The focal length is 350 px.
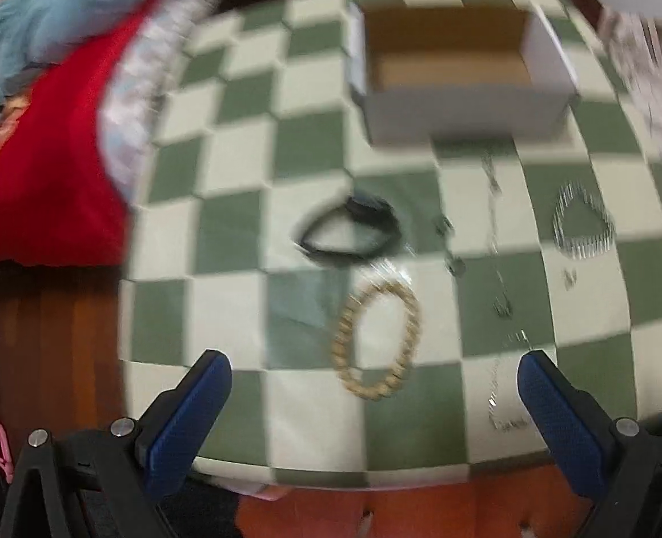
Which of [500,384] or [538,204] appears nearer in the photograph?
[500,384]

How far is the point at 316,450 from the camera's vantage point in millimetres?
242

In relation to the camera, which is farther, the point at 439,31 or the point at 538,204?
the point at 439,31

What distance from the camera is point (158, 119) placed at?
370mm

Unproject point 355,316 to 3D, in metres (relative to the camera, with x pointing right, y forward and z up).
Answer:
(0.018, 0.261, -0.035)

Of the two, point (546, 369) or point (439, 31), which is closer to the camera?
point (546, 369)

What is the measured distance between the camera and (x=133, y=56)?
398mm

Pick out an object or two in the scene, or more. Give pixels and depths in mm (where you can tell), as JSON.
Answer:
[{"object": "open white cardboard box", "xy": [462, 74], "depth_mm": 294}, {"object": "green-and-cream checked table", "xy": [233, 240], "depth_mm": 300}, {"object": "red cover", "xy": [28, 183]}, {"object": "thin silver chain", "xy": [496, 274]}, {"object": "silver spiked bracelet", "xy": [583, 220]}, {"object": "tan bead bracelet", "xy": [377, 340]}]

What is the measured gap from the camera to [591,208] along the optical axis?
23.7 cm

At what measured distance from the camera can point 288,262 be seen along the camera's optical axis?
0.932 feet

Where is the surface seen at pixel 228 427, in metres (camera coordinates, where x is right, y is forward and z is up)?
(-0.087, 0.261, -0.131)

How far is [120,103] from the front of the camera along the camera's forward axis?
37.7 centimetres

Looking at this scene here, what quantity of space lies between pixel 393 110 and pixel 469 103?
0.195ft

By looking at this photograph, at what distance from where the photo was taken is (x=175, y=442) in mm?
75

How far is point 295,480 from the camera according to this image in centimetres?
23.9

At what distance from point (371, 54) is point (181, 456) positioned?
368mm

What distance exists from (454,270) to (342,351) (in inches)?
4.08

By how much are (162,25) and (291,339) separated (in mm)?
548
